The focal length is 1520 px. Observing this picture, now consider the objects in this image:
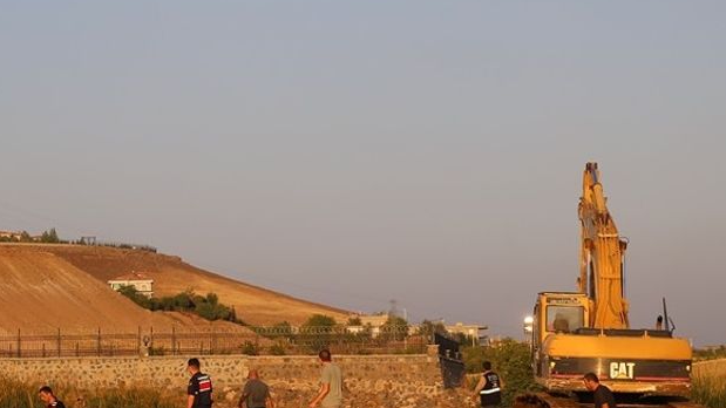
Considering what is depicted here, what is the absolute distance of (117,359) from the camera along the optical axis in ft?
177

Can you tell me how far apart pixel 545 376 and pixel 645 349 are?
240cm

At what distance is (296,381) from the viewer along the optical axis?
51181 millimetres

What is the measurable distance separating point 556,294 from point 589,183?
8.99 feet

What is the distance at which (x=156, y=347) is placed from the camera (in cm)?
6011

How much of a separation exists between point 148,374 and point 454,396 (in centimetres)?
1105

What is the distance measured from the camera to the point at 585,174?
34.9m

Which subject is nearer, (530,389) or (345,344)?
(530,389)

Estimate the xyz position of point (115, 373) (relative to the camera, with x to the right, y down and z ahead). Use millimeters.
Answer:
(-8727, 5979, 53308)

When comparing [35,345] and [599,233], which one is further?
[35,345]

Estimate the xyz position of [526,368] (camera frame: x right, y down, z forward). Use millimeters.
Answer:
(4940, 5003, 46273)

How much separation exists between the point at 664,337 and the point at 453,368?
82.5 ft

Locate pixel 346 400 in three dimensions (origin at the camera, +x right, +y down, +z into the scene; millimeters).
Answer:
(-536, 6391, 49390)

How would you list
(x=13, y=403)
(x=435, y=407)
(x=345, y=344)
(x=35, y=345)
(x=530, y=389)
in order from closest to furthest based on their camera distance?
(x=13, y=403), (x=530, y=389), (x=435, y=407), (x=345, y=344), (x=35, y=345)

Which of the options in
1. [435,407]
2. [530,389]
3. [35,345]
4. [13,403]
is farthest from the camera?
[35,345]

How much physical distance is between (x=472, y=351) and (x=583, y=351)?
116 feet

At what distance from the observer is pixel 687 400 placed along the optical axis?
30.6 meters

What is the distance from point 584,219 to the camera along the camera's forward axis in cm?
3472

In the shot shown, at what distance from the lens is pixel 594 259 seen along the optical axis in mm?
33554

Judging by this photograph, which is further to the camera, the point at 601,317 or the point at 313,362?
the point at 313,362

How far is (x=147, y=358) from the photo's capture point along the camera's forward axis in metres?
54.1

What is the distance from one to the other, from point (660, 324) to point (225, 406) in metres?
19.6

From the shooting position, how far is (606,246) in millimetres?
32529
